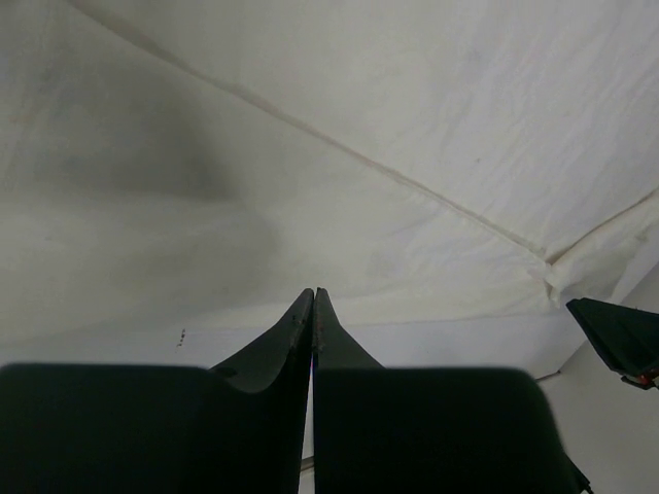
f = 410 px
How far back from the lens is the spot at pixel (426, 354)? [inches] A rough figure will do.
14
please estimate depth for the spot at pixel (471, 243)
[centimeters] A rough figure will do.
29
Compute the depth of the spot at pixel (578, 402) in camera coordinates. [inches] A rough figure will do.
31
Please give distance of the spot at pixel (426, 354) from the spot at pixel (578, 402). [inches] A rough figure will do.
24
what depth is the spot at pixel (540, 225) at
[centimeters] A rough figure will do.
33
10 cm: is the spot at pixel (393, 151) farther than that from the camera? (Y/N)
Y.
